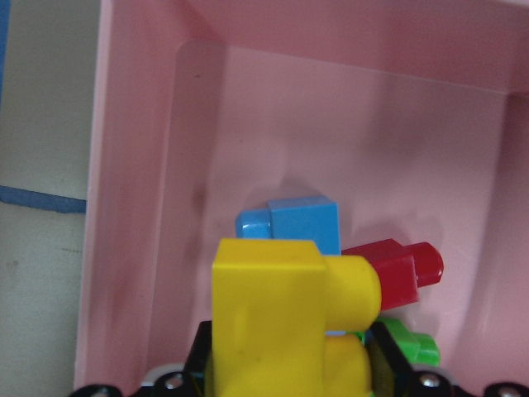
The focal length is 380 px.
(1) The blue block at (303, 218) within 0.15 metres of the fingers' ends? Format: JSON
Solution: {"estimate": true}
